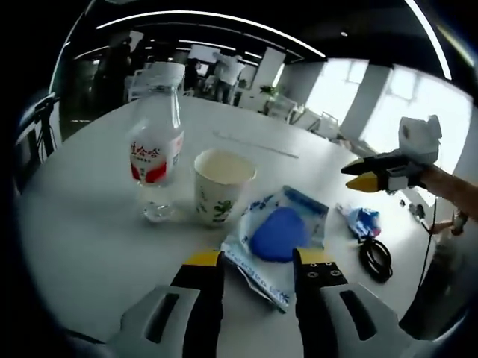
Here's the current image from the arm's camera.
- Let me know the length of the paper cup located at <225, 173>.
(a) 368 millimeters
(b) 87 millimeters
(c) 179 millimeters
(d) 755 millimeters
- (b)
